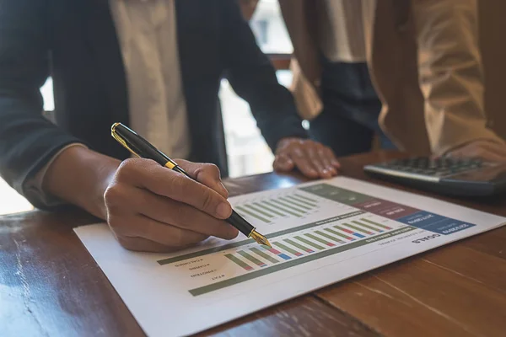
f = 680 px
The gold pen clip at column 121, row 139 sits 48.9 cm from the camera.
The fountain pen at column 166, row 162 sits 48.1 cm from the camera.
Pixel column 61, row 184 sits 55.8 cm from the camera.
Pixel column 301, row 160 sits 72.1 cm from the camera.
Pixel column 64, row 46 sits 72.9 cm from the camera.
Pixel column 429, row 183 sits 60.6 cm from the camera.
